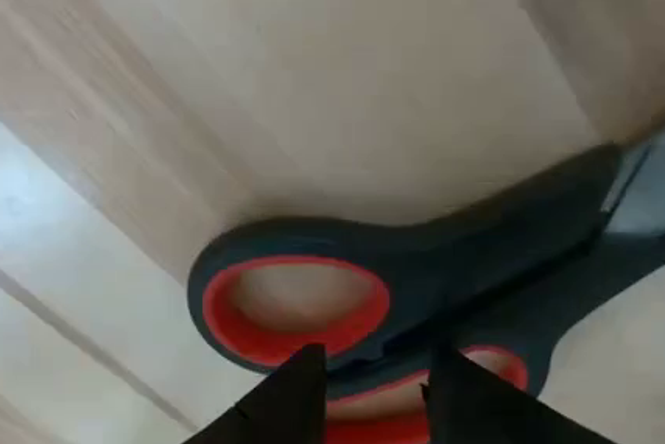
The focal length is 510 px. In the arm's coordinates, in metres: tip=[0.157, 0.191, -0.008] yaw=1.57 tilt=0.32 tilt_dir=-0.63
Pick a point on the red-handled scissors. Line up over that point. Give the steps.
Red-handled scissors: at (453, 332)
Spot straight below the gripper: (381, 363)
Offset right in the picture ≈ 0.013 m
Offset up in the picture ≈ 0.014 m
Picture right, in the arm's axes = (cos(yaw), sin(yaw)) = (cos(1.57), sin(1.57)) = (0.001, 1.000)
Picture up, in the arm's axes = (-sin(yaw), cos(yaw)) = (-1.000, 0.001)
Move = offset right · picture right + offset up · picture up = 0.013 · (0.001, 1.000) + 0.014 · (-1.000, 0.001) = (-0.014, 0.013) m
New position = tip + move = (0.157, 0.191) + (-0.014, 0.013) = (0.143, 0.204) m
Length of the move = √((-0.014)² + 0.013²) = 0.019 m
Lined up before the move (within 0.02 m)? 0.019 < 0.02, so yes
